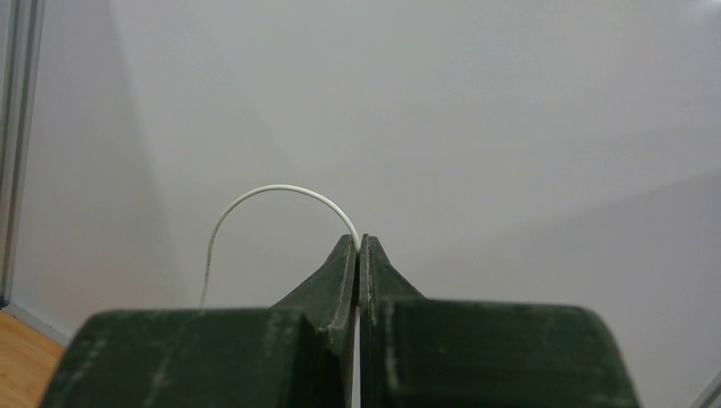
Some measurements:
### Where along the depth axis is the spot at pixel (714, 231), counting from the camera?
It's 446 millimetres away.

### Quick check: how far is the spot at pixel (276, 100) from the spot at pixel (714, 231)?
Straight line: 608 millimetres.

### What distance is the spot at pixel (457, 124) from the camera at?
Around 502 millimetres.

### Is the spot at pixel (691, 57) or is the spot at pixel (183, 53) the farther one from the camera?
I'd go with the spot at pixel (183, 53).

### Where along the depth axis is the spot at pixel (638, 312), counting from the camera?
About 490 millimetres from the camera.

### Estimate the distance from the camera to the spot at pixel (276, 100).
562 millimetres.

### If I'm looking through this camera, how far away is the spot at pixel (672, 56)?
Approximately 417 millimetres.

